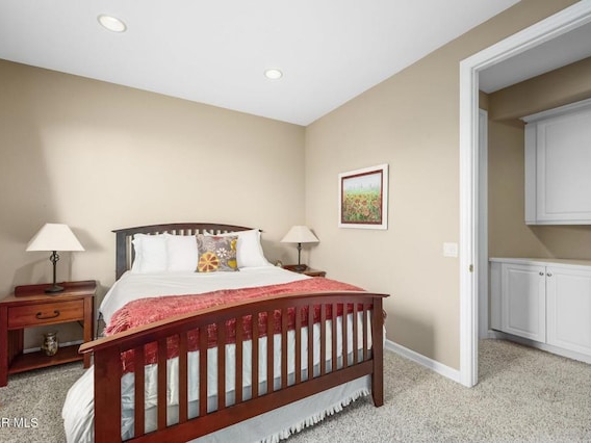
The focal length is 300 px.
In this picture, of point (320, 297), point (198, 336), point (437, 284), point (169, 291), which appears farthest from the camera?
point (437, 284)

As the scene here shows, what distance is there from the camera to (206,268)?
2899 mm

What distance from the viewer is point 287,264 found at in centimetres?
418

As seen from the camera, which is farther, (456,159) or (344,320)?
(456,159)

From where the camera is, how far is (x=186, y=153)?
349cm

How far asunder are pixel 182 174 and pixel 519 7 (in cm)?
326

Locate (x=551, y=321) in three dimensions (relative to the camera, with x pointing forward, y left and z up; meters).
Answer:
(2.79, -2.39, -0.94)

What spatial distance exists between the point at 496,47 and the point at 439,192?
1.07 metres

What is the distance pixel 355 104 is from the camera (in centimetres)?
342

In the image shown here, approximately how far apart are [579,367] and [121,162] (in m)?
4.63

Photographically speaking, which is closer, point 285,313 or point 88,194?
point 285,313

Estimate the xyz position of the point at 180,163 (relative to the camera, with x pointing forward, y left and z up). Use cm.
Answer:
(345, 132, 66)

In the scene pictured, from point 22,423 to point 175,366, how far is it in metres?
1.31

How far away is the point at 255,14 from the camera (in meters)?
2.08

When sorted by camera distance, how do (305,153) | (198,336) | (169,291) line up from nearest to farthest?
1. (198,336)
2. (169,291)
3. (305,153)

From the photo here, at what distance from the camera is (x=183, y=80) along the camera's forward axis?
3.03 meters

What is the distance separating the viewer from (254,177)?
3955 mm

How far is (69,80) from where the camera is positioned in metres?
2.91

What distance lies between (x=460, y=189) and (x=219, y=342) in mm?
2023

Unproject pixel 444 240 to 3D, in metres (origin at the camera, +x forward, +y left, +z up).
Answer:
(2.44, -1.21, -0.16)

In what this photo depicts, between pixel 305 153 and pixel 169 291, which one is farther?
pixel 305 153

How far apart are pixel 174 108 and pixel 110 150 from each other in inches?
32.6

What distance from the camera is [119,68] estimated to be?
9.13 ft
